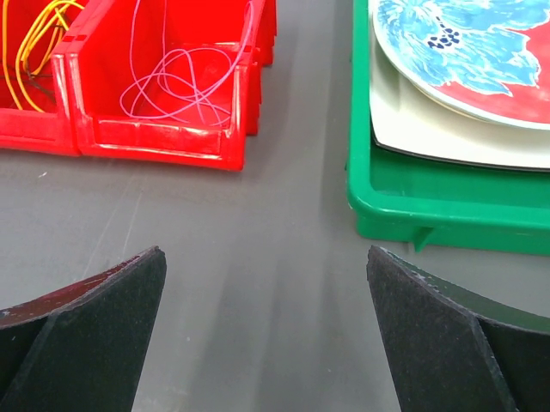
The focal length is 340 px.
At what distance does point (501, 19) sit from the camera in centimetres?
28.9

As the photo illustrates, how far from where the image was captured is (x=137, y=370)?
0.12 meters

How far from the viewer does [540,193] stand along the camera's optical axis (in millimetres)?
239

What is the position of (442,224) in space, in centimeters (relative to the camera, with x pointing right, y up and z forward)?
(8.5, -0.8, 17.1)

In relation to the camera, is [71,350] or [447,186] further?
[447,186]

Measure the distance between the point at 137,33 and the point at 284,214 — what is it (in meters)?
0.19

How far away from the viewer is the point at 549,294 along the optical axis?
0.20 m

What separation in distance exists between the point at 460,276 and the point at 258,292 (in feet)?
0.42

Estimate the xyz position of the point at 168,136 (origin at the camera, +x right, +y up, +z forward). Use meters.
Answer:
(-0.072, 0.049, 0.228)

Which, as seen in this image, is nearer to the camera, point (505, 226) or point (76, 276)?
point (505, 226)

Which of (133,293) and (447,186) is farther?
(447,186)

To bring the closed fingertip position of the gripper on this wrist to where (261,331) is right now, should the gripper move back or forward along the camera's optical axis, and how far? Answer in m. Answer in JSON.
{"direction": "forward", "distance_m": 0.051}

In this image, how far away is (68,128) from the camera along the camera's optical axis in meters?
0.23

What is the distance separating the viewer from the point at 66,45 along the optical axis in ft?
0.72

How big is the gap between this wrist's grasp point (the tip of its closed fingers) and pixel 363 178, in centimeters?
6.9

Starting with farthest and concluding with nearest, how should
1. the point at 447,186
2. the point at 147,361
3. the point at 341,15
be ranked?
the point at 341,15
the point at 447,186
the point at 147,361

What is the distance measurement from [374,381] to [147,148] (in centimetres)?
20.5

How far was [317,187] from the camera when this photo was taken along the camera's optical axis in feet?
0.82

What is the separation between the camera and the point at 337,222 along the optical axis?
23.6 centimetres

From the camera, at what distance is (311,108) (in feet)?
0.96

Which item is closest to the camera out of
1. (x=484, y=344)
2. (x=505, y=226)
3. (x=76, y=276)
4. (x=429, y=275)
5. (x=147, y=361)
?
(x=484, y=344)

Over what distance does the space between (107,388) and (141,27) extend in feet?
0.92

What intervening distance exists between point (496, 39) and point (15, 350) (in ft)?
1.17

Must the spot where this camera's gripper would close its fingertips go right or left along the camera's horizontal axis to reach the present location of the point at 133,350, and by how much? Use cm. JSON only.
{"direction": "left", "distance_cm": 4.4}

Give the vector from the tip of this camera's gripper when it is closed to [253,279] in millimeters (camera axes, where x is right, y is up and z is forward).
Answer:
(-10, -25, 68)

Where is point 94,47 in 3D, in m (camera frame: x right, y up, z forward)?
(-0.123, 0.111, 0.228)

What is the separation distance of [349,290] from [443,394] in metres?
0.12
